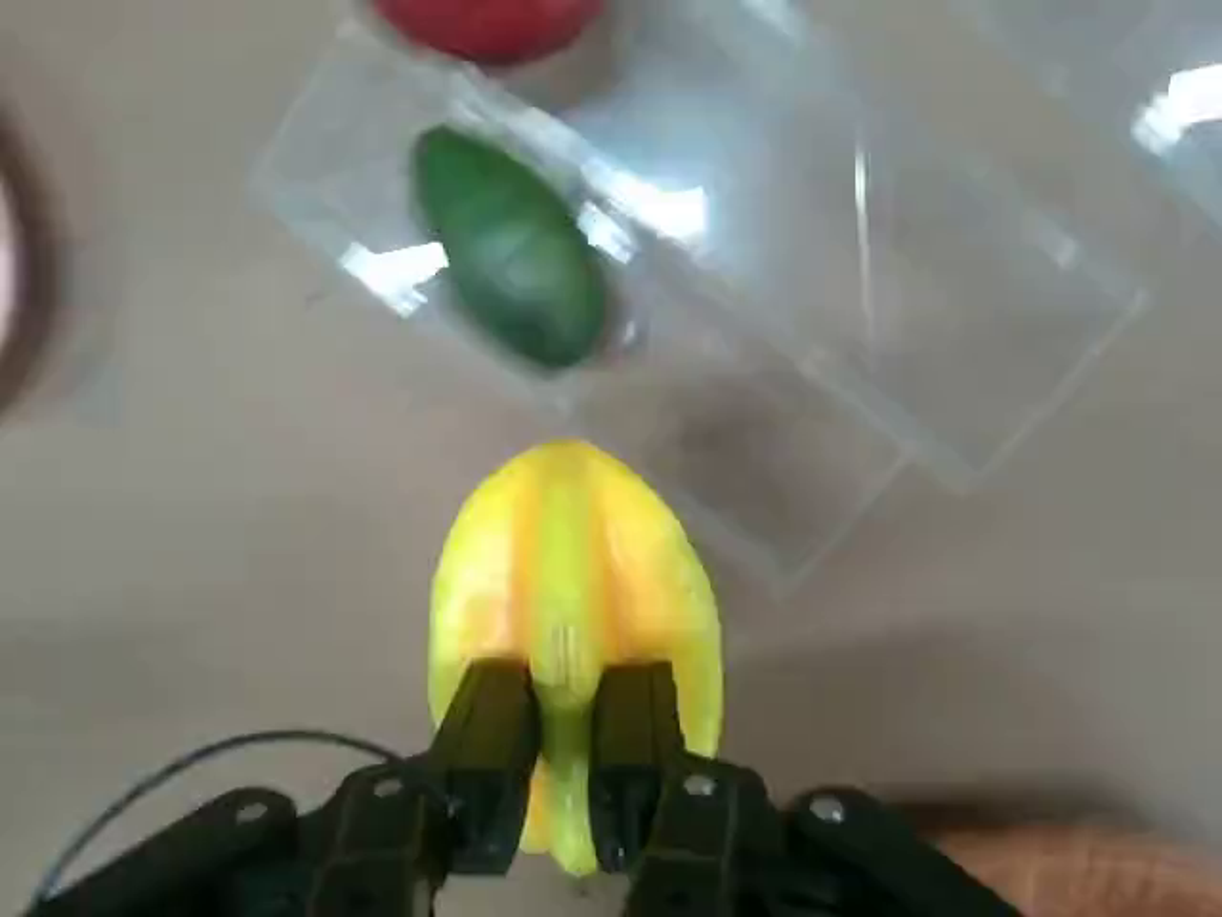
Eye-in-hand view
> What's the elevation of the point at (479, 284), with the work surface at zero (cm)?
roughly 8.5 centimeters
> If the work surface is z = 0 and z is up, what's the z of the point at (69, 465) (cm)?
roughly 0.0 centimeters
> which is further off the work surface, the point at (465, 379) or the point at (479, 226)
the point at (479, 226)
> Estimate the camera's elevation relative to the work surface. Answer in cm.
roughly 33.9 centimeters
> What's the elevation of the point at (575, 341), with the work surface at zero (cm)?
roughly 7.6 centimeters
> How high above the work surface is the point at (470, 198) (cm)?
roughly 8.2 centimeters
